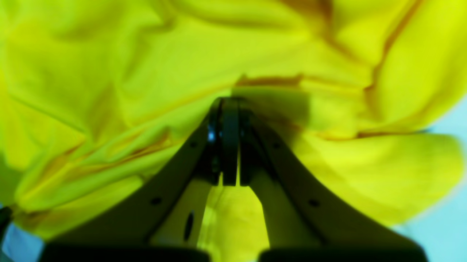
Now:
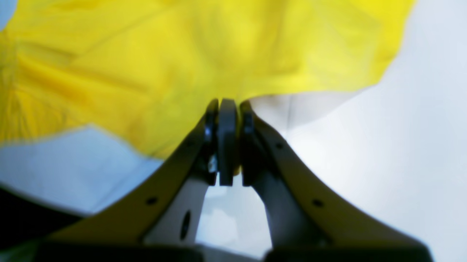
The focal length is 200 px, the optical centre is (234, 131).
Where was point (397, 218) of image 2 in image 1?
out of view
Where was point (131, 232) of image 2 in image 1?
on the gripper
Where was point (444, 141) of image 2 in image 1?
out of view
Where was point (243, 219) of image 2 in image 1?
out of view
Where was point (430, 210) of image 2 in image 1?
out of view
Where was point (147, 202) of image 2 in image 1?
on the gripper
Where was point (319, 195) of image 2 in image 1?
on the gripper
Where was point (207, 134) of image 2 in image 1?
on the gripper
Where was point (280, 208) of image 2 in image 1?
on the gripper
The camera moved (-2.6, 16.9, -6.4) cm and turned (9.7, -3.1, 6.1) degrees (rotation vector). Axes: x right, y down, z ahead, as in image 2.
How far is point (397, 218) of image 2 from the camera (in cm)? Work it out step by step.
Match in image 1: out of view, so can't triangulate
Depth by eye: about 20.5 cm
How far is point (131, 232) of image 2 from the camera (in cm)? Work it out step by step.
Match in image 1: it moves with the camera, so can't triangulate
Depth by eye: about 4.7 cm
